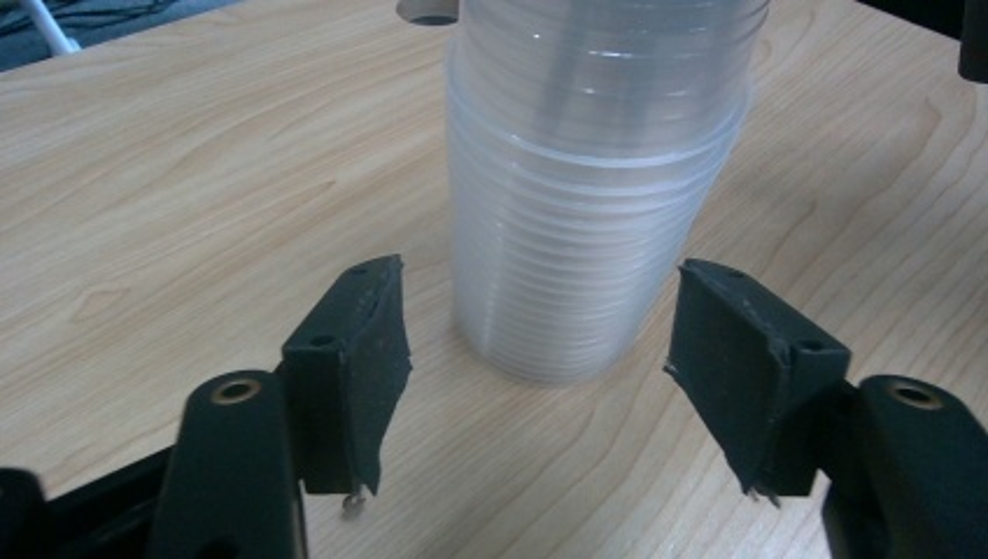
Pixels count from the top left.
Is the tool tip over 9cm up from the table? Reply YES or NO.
NO

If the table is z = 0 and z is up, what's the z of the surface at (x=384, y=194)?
0.0cm

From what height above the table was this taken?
16.4cm

